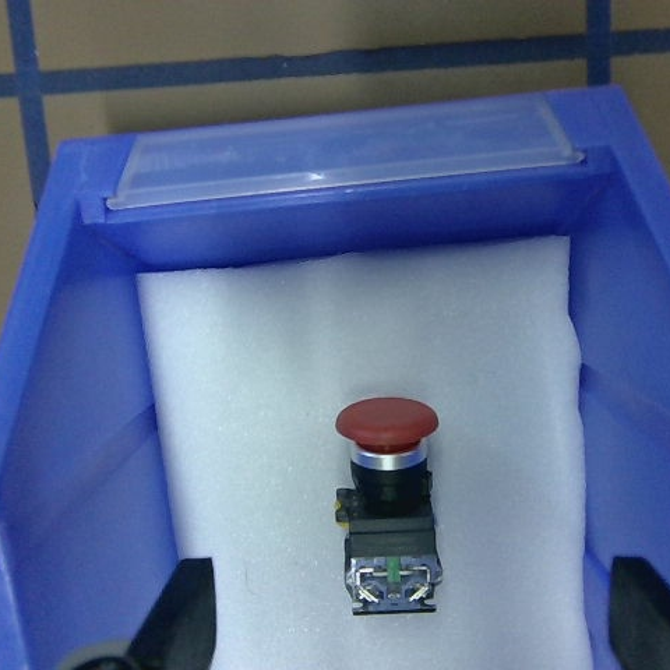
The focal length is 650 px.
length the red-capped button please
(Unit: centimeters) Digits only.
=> 3.7
